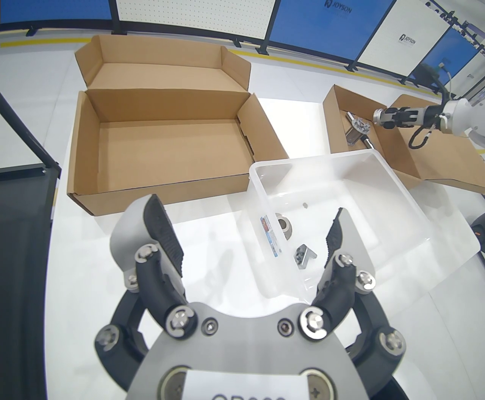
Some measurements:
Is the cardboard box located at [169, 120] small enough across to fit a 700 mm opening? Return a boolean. True
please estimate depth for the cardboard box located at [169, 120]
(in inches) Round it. 15
